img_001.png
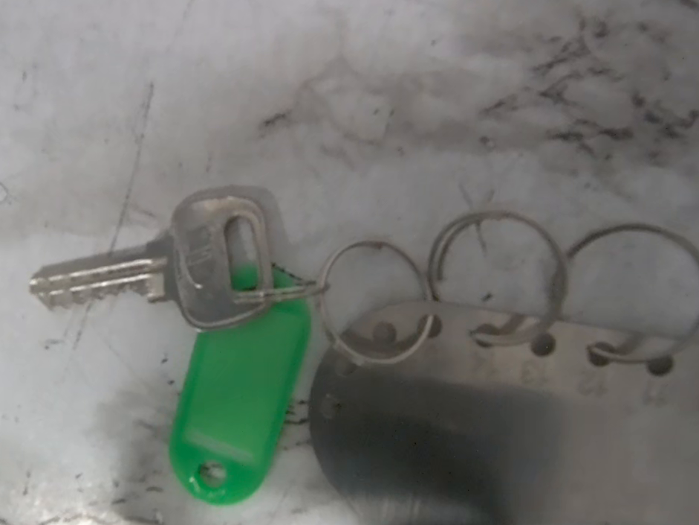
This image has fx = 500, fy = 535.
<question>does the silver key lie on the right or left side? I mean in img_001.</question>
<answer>Left.</answer>
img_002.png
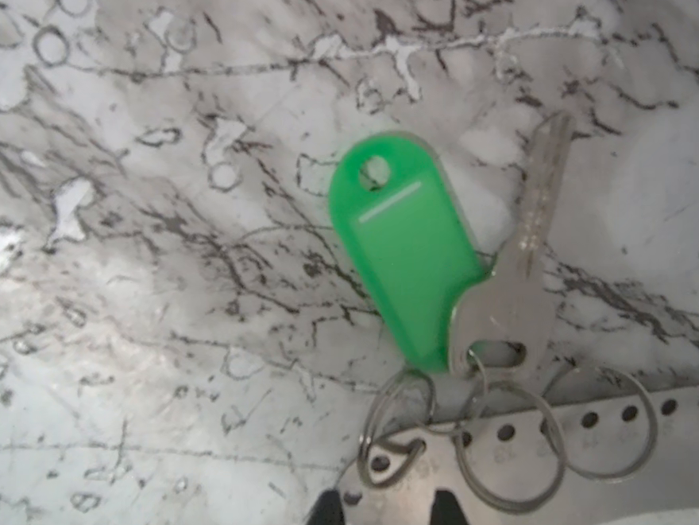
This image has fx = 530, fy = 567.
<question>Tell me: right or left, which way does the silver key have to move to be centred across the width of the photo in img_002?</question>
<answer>Left.</answer>
